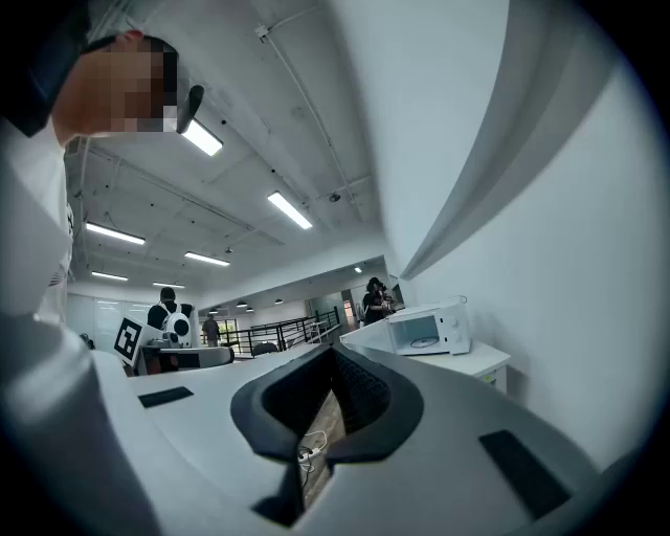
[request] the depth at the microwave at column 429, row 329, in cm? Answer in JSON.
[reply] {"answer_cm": 95}
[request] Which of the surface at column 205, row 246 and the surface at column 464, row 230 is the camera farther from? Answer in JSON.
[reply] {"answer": "surface at column 205, row 246"}
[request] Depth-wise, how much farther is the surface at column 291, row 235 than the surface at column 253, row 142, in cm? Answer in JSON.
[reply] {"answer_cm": 274}
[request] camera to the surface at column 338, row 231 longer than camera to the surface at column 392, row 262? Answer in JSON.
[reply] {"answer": true}
